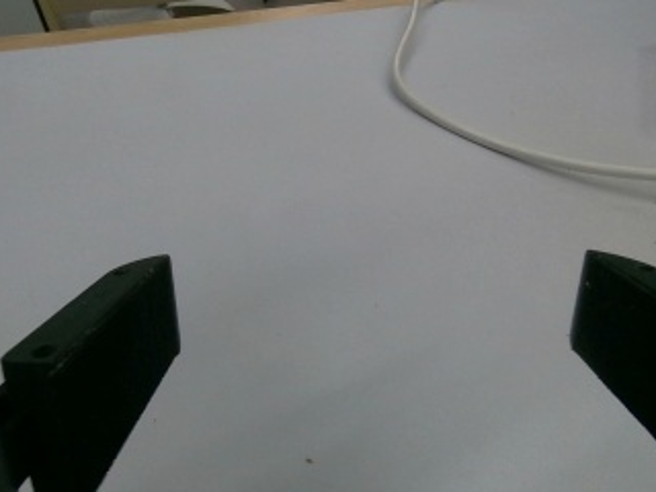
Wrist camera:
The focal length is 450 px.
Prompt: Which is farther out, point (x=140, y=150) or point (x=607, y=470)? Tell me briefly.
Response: Probably point (x=140, y=150).

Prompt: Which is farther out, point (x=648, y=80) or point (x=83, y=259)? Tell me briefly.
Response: Probably point (x=648, y=80).

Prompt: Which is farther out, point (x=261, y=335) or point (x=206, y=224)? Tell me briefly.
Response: Probably point (x=206, y=224).

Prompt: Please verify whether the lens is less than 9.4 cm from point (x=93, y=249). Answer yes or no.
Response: No

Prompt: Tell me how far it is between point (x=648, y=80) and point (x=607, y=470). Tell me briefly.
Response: Somewhere around 35.0 cm.

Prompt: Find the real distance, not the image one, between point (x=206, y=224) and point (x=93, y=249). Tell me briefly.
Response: Close to 5.2 cm.

